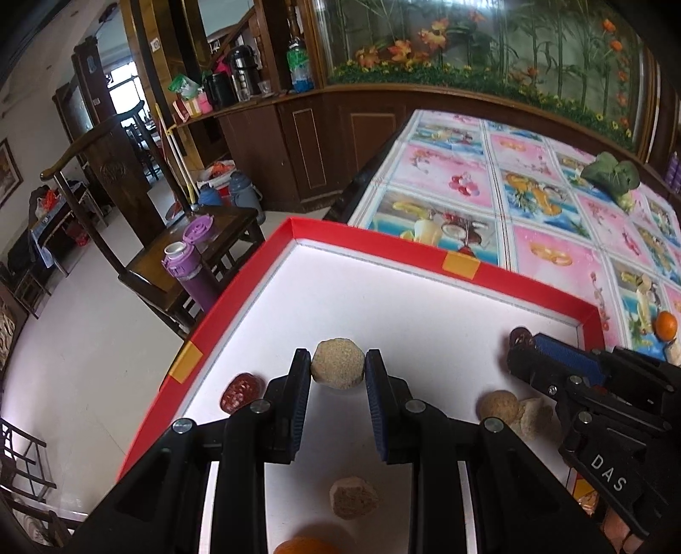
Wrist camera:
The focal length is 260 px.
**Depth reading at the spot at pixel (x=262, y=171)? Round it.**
56in

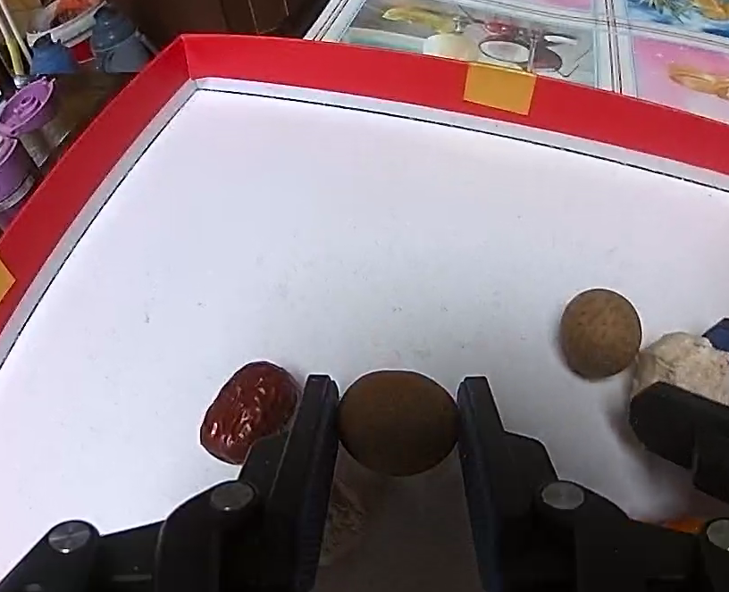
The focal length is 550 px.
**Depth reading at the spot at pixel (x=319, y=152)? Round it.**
8in

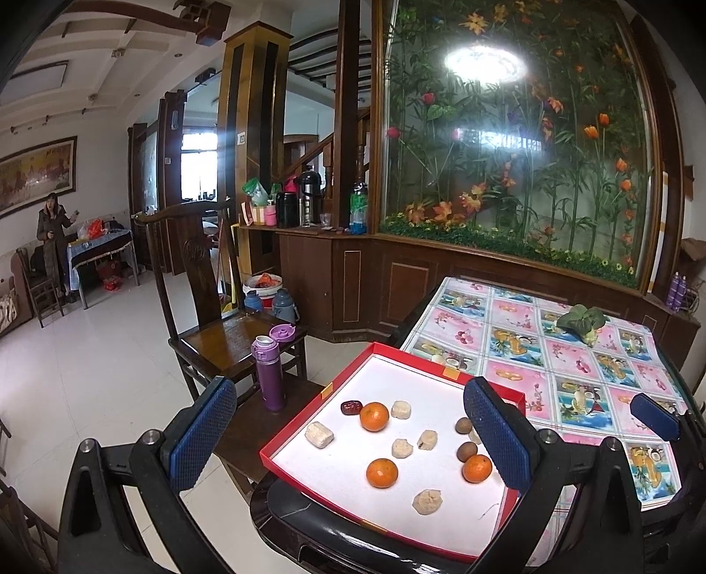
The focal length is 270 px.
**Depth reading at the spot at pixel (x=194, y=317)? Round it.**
84in

